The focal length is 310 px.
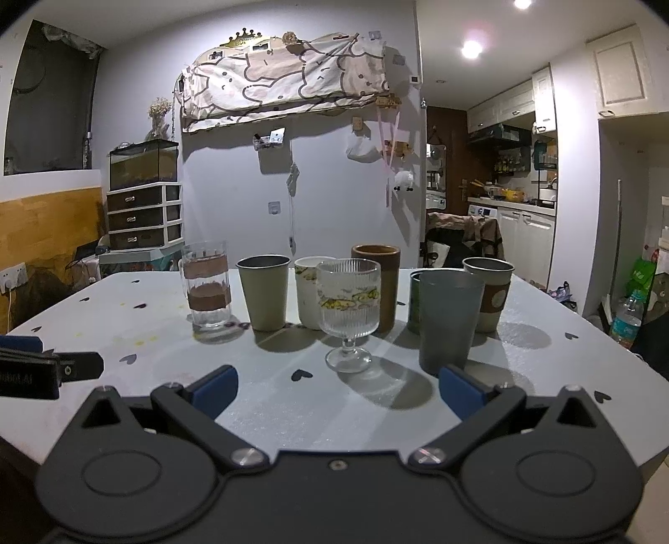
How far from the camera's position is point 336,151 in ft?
4.031

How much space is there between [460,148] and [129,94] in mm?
3206

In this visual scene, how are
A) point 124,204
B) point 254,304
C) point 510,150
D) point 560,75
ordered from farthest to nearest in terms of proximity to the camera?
point 510,150, point 560,75, point 124,204, point 254,304

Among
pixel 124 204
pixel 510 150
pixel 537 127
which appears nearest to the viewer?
pixel 124 204

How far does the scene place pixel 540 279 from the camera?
186.4cm

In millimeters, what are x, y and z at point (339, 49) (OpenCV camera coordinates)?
(-9, -1044, 1058)

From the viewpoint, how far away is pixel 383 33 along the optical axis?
104.3 centimetres

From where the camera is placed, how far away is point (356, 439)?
245mm

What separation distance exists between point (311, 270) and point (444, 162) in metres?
3.299

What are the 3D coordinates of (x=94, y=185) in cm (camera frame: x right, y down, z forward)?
(-130.6, -54.8, 118.3)

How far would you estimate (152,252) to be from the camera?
107.7 cm

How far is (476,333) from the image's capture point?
429 millimetres

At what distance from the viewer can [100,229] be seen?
1274mm

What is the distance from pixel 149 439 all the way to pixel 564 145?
217.4 centimetres

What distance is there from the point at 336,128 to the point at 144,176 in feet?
2.814

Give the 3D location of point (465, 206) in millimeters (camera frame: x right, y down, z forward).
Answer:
(1399, -939, 3236)

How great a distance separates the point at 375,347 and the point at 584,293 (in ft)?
5.391

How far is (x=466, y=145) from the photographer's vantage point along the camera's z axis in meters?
3.065

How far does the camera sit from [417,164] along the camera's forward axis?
4.047 ft

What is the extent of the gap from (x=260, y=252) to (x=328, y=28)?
1.106 metres

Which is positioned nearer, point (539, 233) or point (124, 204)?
point (124, 204)

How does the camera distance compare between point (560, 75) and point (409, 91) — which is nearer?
point (409, 91)

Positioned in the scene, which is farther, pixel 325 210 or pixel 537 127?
pixel 537 127
